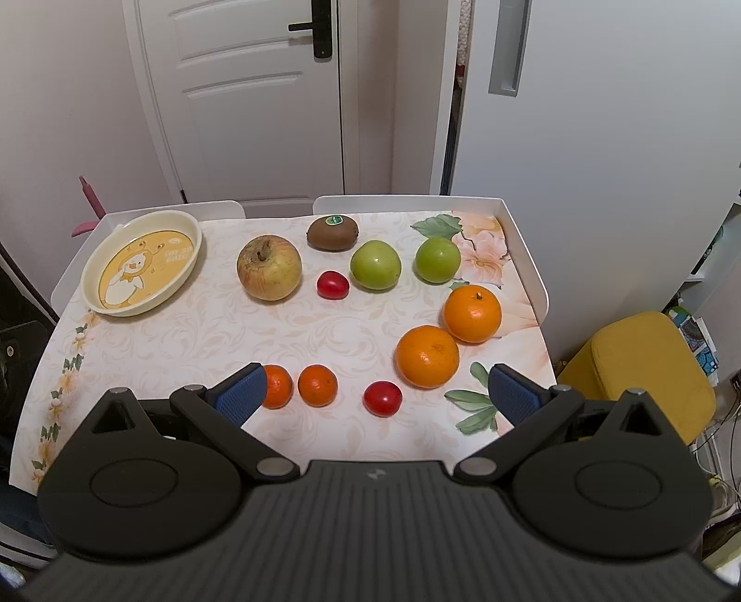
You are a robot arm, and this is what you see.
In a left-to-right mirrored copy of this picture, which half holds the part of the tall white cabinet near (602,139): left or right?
Left.
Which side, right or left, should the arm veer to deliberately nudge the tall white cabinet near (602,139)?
Right.
